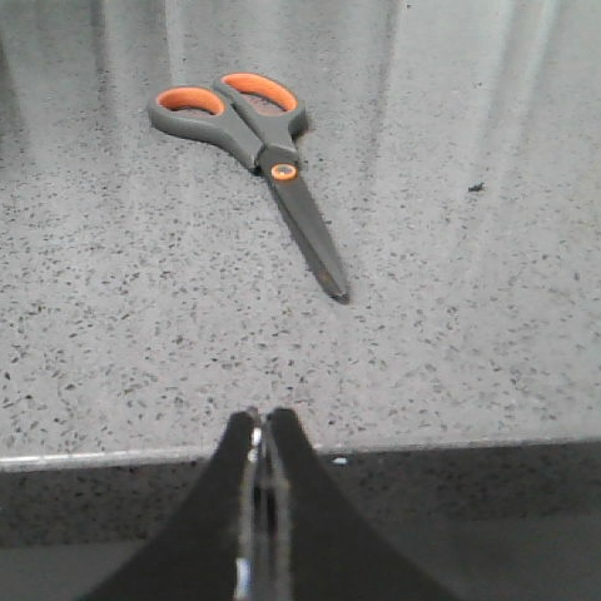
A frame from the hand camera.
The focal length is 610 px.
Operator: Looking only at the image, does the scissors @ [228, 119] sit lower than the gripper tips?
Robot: No.
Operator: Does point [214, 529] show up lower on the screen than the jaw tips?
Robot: Yes.
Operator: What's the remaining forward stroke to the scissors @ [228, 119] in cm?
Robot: The remaining forward travel before the fingers are even with the scissors @ [228, 119] is 21.8 cm.
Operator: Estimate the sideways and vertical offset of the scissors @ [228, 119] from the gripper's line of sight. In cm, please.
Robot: Pointing the fingers straight at the scissors @ [228, 119] calls for a shift of 1.5 cm to the left and 4.2 cm up.
